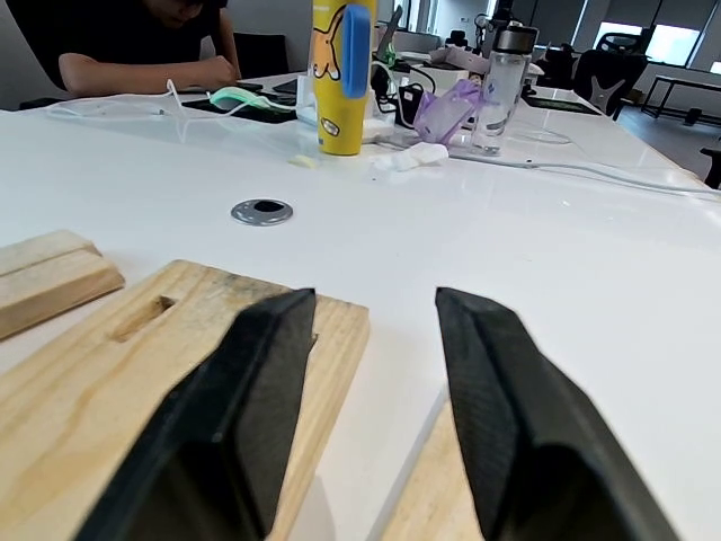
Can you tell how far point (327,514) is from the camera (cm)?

13.2 centimetres

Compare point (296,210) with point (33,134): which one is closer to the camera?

point (296,210)

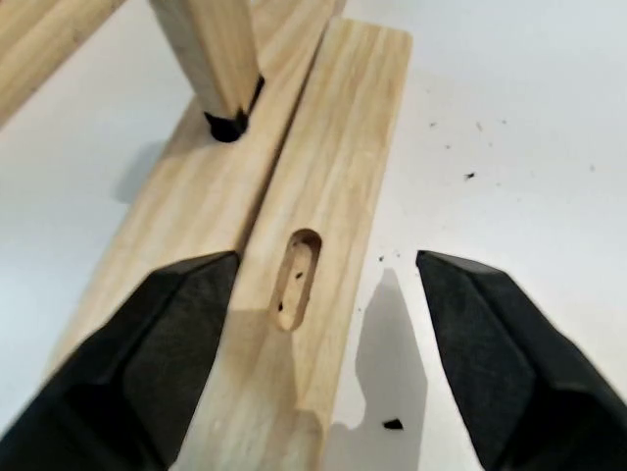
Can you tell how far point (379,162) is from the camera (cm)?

11.1 centimetres

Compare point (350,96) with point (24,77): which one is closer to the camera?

point (350,96)

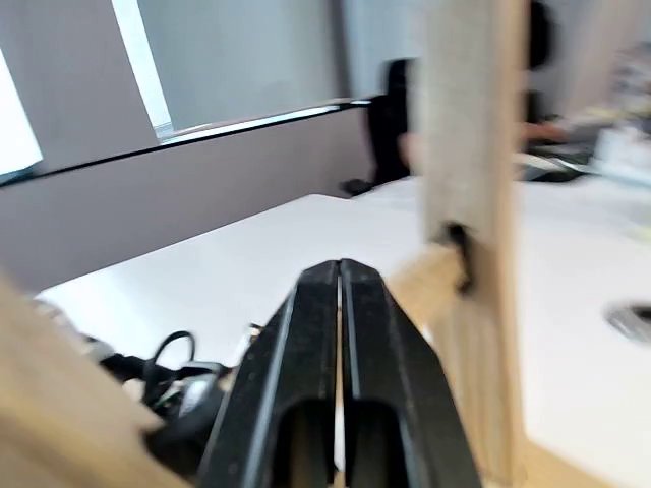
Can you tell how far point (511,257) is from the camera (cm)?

11.7 centimetres

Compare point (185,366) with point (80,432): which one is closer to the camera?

point (80,432)

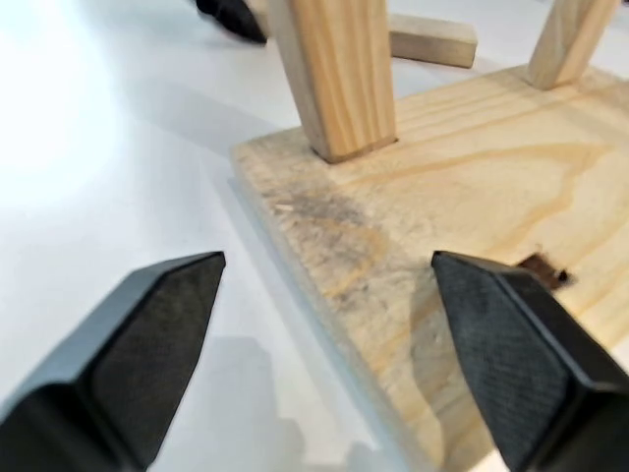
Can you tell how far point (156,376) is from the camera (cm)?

6.5 centimetres

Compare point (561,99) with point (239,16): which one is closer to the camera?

point (561,99)

